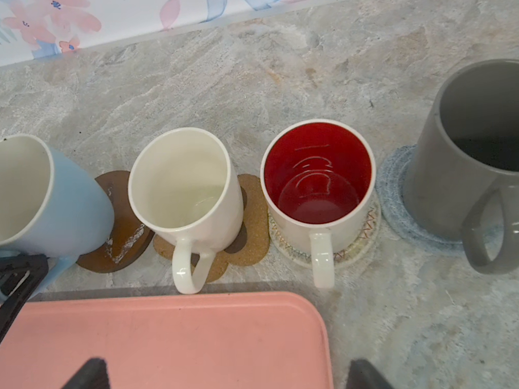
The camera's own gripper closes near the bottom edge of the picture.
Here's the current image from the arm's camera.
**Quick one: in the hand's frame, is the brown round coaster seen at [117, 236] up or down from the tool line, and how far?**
Down: 13.0 cm

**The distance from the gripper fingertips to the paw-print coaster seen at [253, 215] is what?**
Approximately 26.2 cm

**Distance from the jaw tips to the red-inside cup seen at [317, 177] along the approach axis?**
Approximately 22.9 cm

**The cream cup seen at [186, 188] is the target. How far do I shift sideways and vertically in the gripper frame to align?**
Left: 4.4 cm, down: 6.3 cm

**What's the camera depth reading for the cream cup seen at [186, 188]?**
Approximately 32.5 cm

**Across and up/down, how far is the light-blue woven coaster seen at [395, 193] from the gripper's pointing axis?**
Right: 15.3 cm, down: 6.8 cm

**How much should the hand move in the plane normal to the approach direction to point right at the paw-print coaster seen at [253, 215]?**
Right: 2.1 cm, down: 10.0 cm

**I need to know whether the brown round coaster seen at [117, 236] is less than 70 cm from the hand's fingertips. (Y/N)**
Y

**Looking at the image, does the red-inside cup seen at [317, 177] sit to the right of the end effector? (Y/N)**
Y

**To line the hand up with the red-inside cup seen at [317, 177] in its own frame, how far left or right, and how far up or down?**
Right: 7.9 cm, down: 5.3 cm

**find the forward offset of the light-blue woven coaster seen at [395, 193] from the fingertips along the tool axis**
Approximately 22.6 cm

